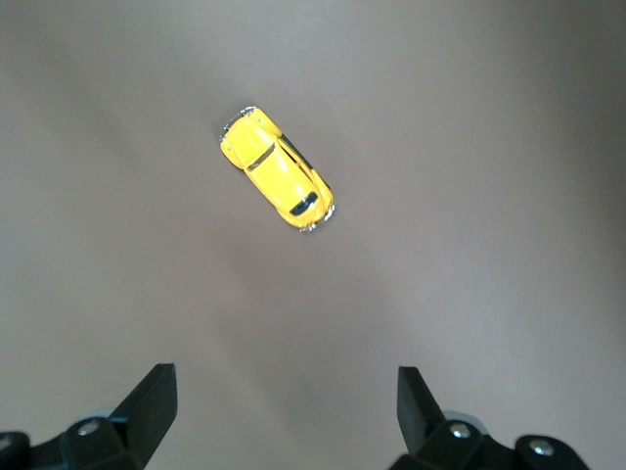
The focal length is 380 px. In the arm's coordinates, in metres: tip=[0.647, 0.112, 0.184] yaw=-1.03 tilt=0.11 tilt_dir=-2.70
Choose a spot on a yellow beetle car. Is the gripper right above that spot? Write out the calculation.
Yellow beetle car: pixel (252, 142)
Where the gripper would land: (303, 257)
Offset right in the image ≈ -0.038 m
Offset up in the image ≈ 0.101 m
Image right, in the arm's axes = (cos(yaw), sin(yaw)) = (cos(-1.03), sin(-1.03)) = (0.515, -0.857)
Image up, in the arm's axes = (-sin(yaw), cos(yaw)) = (0.857, 0.515)
Move = offset right × image right + offset up × image up = -0.038 × (0.515, -0.857) + 0.101 × (0.857, 0.515) = (0.067, 0.085) m
Target = tip + move = (0.647, 0.112) + (0.067, 0.085) = (0.714, 0.197) m
Distance to move = √(0.067² + 0.085²) = 0.108 m
Lined up (within 0.02 m)? 0.108 ≥ 0.02, so no
